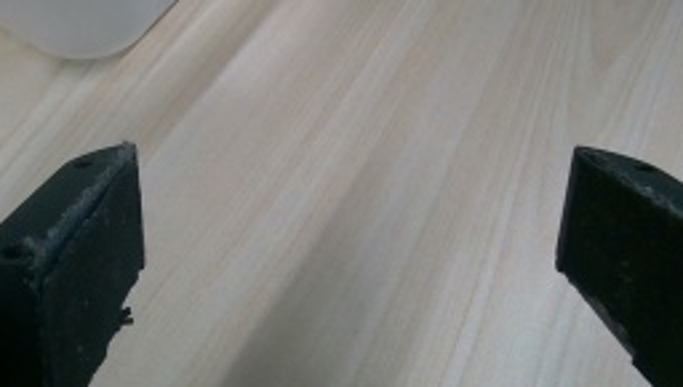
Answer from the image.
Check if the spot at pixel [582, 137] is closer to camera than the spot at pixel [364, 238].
No
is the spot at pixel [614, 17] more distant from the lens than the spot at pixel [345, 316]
Yes
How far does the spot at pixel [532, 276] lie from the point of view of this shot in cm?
18.3 centimeters
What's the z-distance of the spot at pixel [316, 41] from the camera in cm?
20.3 centimeters
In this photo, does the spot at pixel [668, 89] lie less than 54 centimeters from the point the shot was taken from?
Yes
